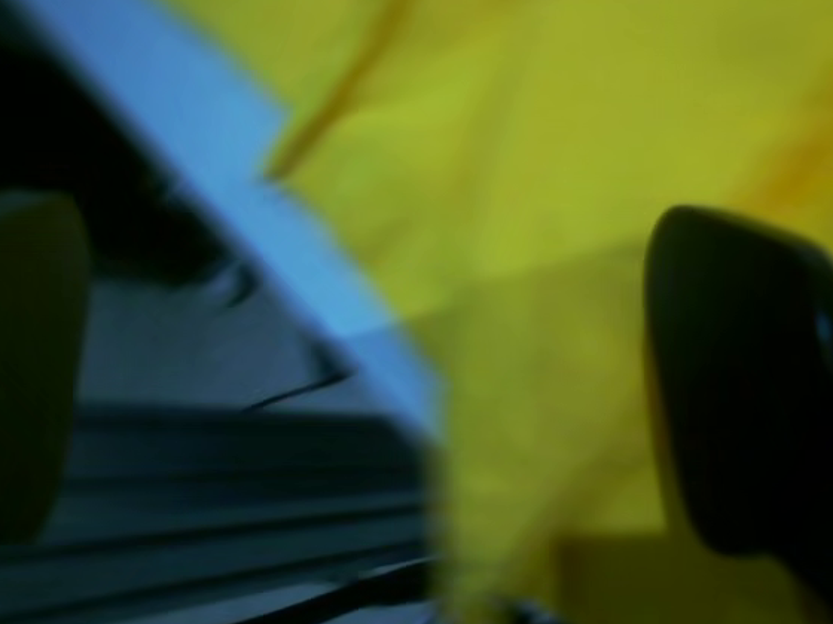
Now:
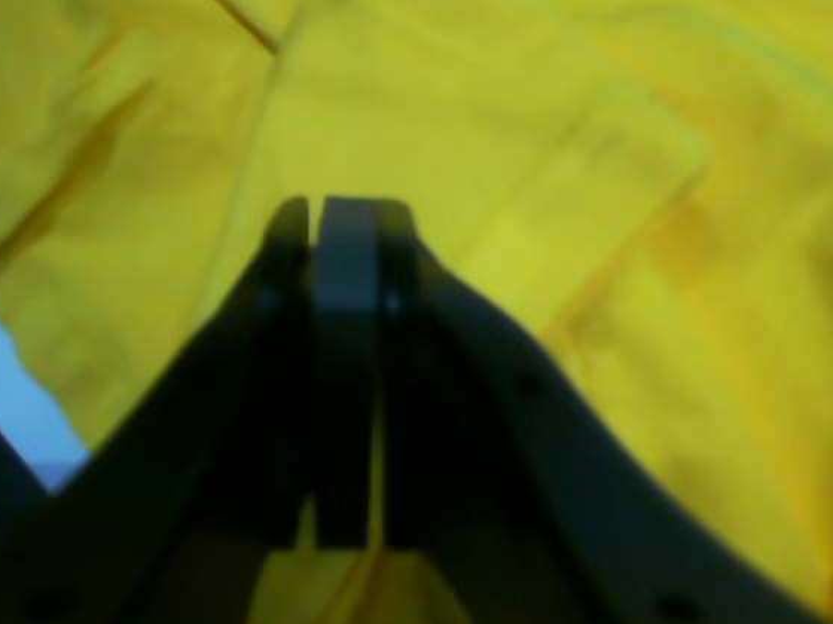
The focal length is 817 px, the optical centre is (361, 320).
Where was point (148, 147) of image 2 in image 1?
[439, 7]
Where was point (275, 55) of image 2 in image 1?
out of view
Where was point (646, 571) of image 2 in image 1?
on the gripper
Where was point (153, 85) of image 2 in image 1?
out of view
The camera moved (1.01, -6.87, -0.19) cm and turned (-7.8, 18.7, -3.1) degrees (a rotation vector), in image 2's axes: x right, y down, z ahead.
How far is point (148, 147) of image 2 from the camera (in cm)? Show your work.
Same point in image 1: (439, 7)
Lens distortion: small
With the camera's turn undone = (439, 7) rotated by (7.8, -18.7, 3.1) degrees = (186, -139)
Parallax in y = -139 − 147 = -286 px
Pixels from centre = -139 − 320 = -459 px
Depth = (focal length × move down − pixels from centre × move ahead) / parallax = (817 × (-6.87) − (-459) × (-0.19)) / (-286) = (-5612.79 − 87.21) / (-286) = -5700 / (-286) = 19.9 cm
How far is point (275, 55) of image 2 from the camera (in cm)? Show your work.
Same point in image 1: out of view, so can't triangulate
Depth by eye ≈ 19.3 cm
